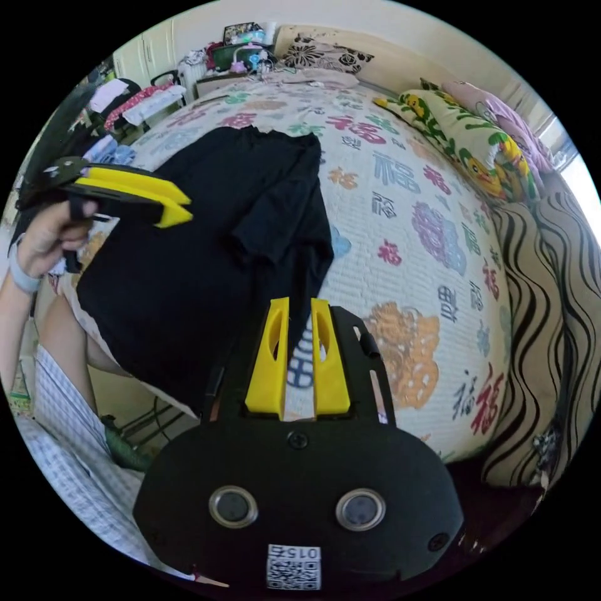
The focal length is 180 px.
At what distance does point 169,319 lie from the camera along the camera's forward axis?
0.227 meters

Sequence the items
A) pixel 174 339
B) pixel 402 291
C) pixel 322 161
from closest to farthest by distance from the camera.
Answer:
pixel 174 339, pixel 402 291, pixel 322 161

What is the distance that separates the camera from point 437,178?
39.3cm

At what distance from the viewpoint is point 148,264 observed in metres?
0.232

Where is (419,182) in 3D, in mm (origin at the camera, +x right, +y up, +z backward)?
(336, 349, -361)

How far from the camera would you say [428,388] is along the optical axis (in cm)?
24.5

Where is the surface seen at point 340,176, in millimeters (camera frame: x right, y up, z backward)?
(83, 275, -315)

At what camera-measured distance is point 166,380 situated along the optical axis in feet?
0.707

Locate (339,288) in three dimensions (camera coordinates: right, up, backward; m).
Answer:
(0.057, 0.026, -0.264)

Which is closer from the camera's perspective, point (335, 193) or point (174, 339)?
point (174, 339)

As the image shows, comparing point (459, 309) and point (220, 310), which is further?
point (459, 309)

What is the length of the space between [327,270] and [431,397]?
296 millimetres

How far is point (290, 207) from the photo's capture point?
266 mm

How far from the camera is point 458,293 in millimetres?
295

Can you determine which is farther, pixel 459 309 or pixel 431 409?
pixel 459 309

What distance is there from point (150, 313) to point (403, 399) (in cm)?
43.3

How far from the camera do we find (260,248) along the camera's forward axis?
0.252m

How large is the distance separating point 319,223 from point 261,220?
9.4cm

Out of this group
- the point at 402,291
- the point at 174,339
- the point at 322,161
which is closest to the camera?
the point at 174,339

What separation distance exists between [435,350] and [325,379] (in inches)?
12.09

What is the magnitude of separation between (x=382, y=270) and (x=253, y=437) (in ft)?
0.967

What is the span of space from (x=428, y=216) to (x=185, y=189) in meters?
0.546

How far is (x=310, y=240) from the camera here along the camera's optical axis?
262 mm
